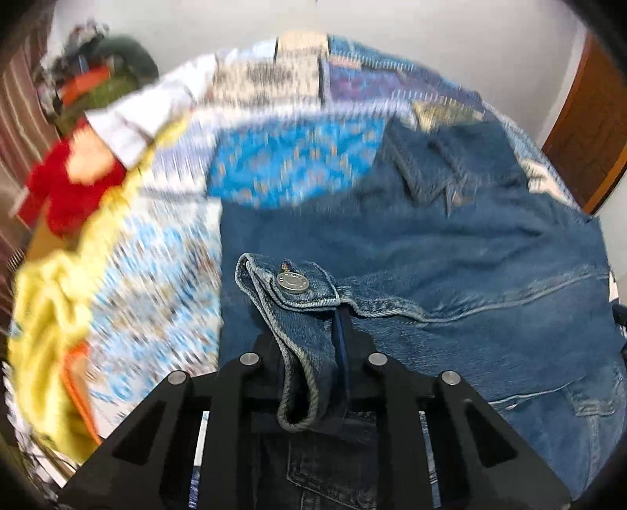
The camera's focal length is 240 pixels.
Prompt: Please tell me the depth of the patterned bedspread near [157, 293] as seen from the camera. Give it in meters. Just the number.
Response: 0.168

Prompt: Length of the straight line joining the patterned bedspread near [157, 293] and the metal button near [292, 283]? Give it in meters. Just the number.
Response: 0.130

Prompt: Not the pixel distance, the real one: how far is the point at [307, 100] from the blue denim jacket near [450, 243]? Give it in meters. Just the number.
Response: 0.342

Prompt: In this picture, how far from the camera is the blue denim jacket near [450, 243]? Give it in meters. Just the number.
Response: 0.199

